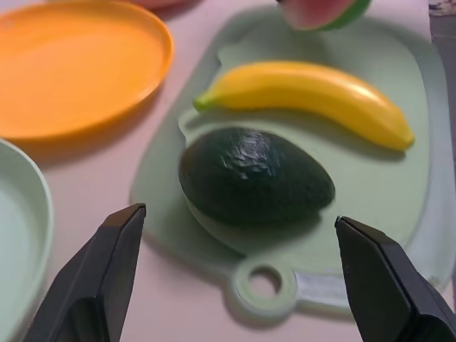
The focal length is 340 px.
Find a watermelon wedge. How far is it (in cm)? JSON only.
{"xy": [305, 12], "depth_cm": 30.1}
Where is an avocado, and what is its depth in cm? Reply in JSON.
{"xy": [246, 177], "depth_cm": 17.3}
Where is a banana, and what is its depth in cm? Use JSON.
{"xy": [321, 90], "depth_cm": 25.4}
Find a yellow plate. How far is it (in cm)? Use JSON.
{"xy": [51, 69], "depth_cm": 31.9}
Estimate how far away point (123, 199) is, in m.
0.24
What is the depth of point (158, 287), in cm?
19.8
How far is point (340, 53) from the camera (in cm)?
32.4
